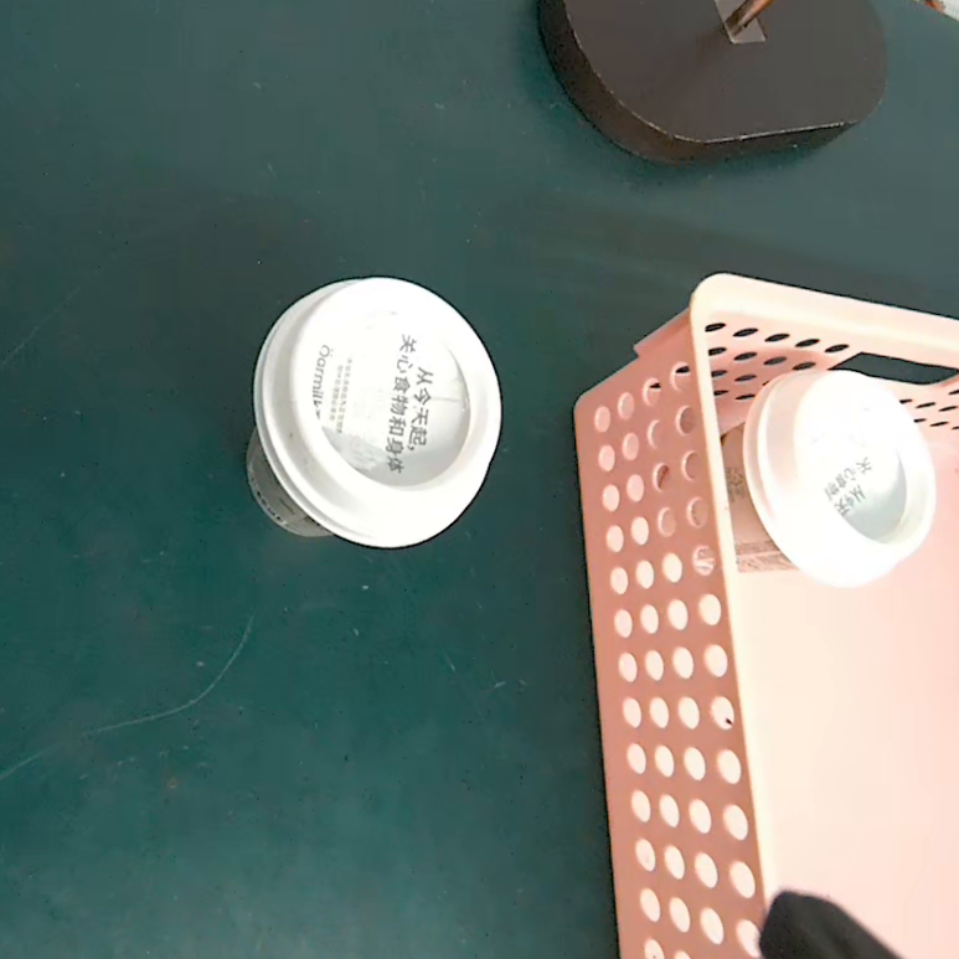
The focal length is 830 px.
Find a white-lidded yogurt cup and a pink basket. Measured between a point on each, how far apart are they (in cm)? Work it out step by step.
White-lidded yogurt cup: at (372, 375), depth ≈ 23.9 cm
Pink basket: at (952, 747), depth ≈ 37.2 cm
Gap across the image ≈ 29.6 cm
Depth gap = 37.2 − 23.9 = 13.3 cm
Straight-line distance = √(gap across the image² + depth gap²) = √(29.6² + 13.3²) = 32.5 cm
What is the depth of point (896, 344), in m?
0.305
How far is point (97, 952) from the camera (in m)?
0.241
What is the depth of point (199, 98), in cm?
31.8
